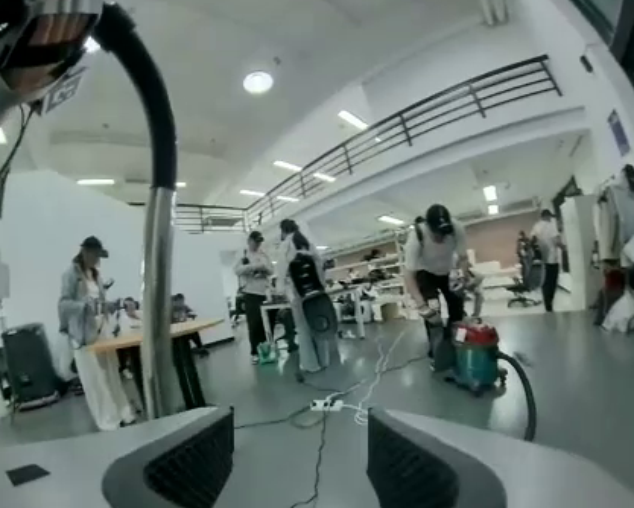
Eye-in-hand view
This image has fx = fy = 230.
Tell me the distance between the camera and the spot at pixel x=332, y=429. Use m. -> The spot at pixel x=332, y=429 sits 1.14 metres from the camera.
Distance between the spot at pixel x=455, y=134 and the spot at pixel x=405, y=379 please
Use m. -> Going straight from the spot at pixel x=455, y=134 to the spot at pixel x=405, y=379 covers 3.55 metres.
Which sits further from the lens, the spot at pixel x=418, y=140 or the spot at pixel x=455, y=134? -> Between the spot at pixel x=418, y=140 and the spot at pixel x=455, y=134, the one that lies farther from the camera is the spot at pixel x=418, y=140.
